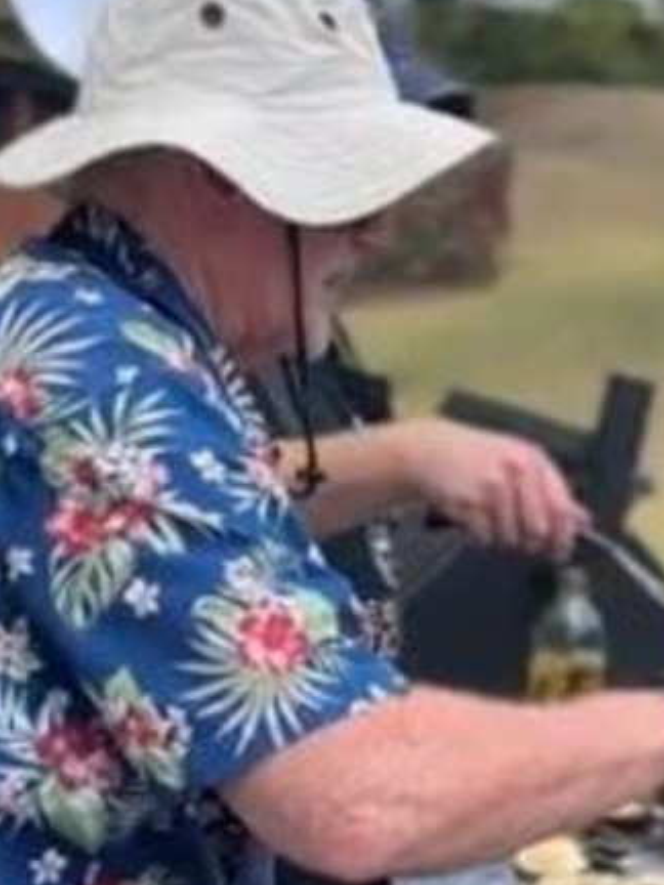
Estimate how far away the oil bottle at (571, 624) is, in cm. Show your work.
Edges: (575, 564), (563, 698)
Physical span ≈ 19.3 cm
Apparent span = √((575 - 563)² + (698 - 564)²) = 135 px
Focal length ≈ 2800 px
Distance from the camera = focal length × physical span / apparent span = 2800 × 19.3 / 135 = 400.3 cm
